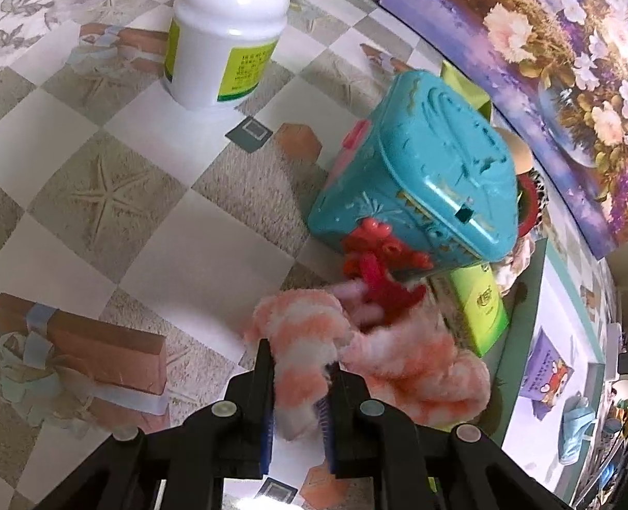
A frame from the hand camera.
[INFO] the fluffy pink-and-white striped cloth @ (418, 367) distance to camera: 5 in.
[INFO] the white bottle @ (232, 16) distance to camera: 4 in.
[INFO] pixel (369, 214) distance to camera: 5 in.
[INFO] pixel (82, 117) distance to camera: 5 in.
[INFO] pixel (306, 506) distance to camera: 5 in.
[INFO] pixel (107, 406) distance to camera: 4 in.
